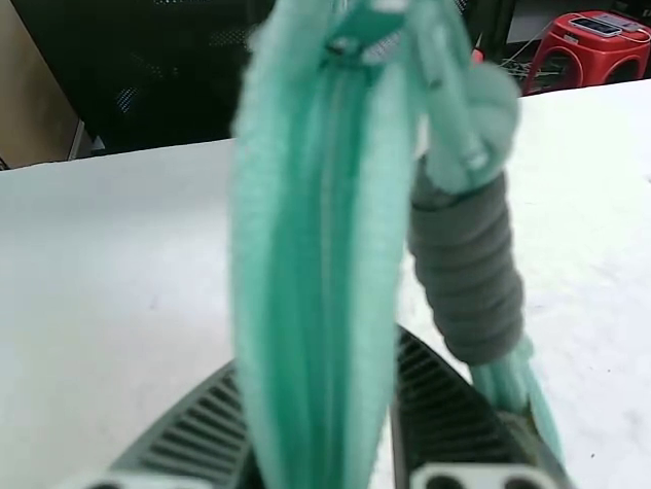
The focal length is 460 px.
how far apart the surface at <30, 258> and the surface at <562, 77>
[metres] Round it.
approximately 1.54 m
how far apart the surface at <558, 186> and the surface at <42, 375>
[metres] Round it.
approximately 0.39 m
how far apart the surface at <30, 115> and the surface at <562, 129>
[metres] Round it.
approximately 1.19 m
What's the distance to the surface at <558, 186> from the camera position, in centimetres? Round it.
approximately 38 cm
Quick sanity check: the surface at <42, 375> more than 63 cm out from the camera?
no
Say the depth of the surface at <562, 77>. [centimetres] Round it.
approximately 144 cm
